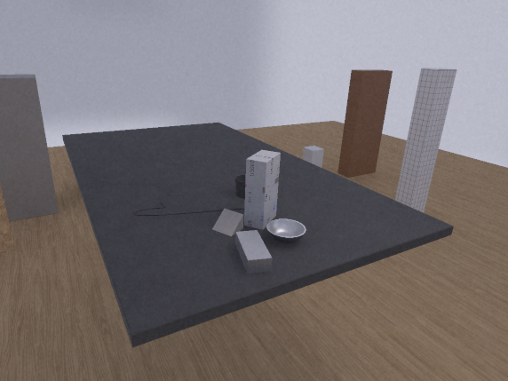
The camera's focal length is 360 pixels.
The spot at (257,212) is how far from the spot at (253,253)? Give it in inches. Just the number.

7

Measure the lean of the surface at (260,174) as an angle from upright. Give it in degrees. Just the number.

0

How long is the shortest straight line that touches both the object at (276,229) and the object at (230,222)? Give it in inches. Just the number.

3

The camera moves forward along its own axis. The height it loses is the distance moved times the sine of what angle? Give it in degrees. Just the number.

22

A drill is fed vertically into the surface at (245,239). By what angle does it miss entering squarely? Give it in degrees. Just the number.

1

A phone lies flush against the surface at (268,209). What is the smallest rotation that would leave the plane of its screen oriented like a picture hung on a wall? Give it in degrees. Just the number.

0

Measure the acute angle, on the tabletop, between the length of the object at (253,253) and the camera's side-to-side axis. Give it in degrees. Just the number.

75

